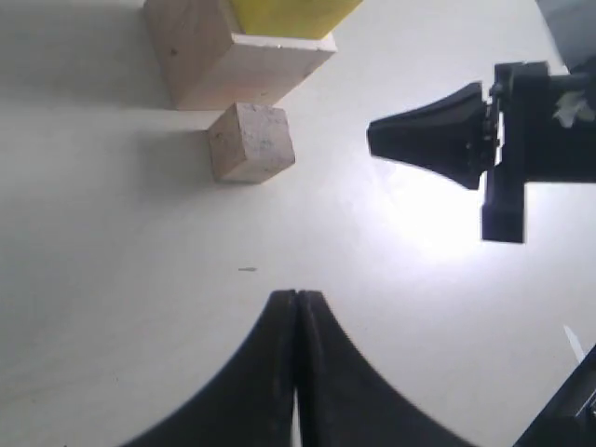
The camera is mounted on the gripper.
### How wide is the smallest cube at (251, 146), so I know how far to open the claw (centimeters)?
5.3 cm

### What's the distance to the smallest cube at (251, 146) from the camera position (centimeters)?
27.7 cm

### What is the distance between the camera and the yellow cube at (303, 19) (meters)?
0.253 m

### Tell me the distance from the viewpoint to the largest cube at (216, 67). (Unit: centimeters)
26.1 cm

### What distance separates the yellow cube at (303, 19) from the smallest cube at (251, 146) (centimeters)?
7.7 cm

